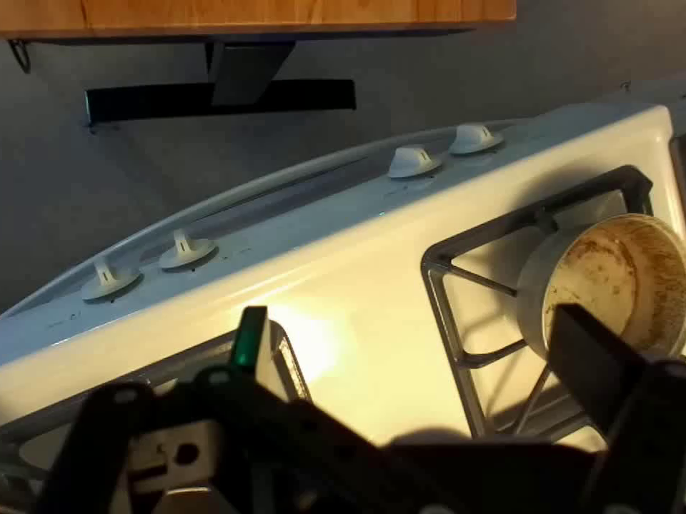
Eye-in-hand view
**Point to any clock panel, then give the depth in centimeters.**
I can't tell, because I don't see any clock panel.

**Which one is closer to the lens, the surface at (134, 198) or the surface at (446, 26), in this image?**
The surface at (446, 26) is closer.

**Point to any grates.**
(518, 223)

